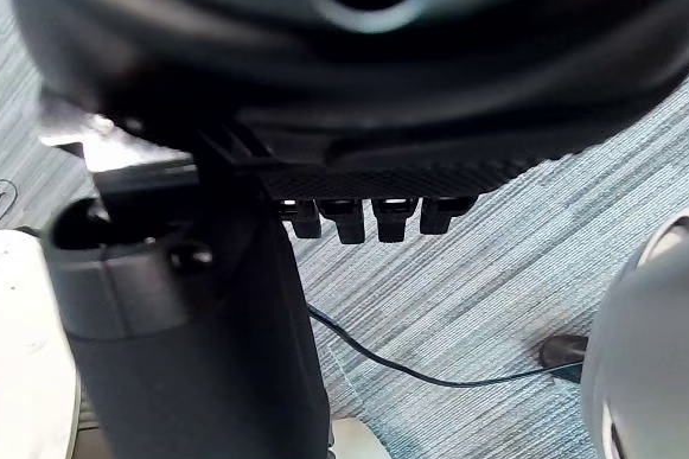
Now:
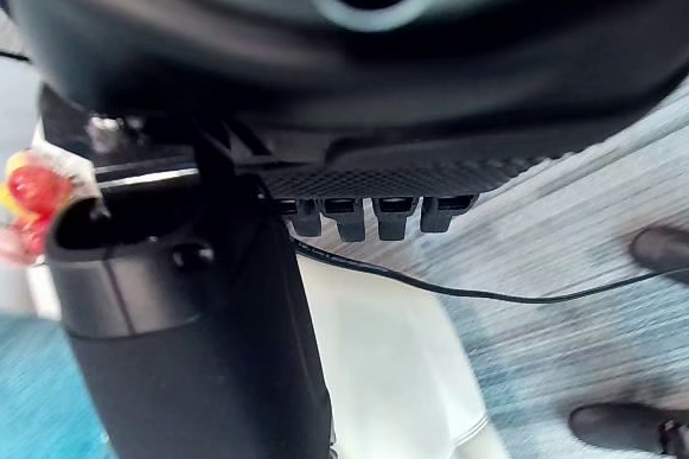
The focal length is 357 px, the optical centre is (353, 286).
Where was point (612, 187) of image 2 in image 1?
[508, 305]
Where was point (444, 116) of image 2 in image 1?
on the gripper
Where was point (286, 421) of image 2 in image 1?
on the gripper
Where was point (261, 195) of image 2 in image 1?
on the gripper
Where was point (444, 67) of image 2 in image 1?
on the gripper
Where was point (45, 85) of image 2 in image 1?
on the gripper
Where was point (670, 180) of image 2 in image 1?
[554, 293]
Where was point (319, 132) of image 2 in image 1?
on the gripper
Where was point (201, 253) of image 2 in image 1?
on the gripper
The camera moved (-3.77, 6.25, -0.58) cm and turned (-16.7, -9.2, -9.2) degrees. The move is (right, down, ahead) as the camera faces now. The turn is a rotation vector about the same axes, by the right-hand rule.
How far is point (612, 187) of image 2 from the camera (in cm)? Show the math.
In image 1: (508, 305)
Lens distortion: small
With the camera's turn undone = (508, 305) rotated by (16.7, 9.2, 9.2) degrees = (589, 229)
Disparity in y = 229 - 187 = 42 px
Pixels from centre = 229 - 286 = -57 px
Depth = (focal length · move down - pixels from centre · move ahead) / disparity = (357 · 6.25 - (-57) · (-0.58)) / 42 = (2231.25 - 33.06) / 42 = 2198.19 / 42 = 52.3 cm
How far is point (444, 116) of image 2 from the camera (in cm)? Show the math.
In image 1: it moves with the camera, so can't triangulate
Depth by eye ≈ 4.7 cm
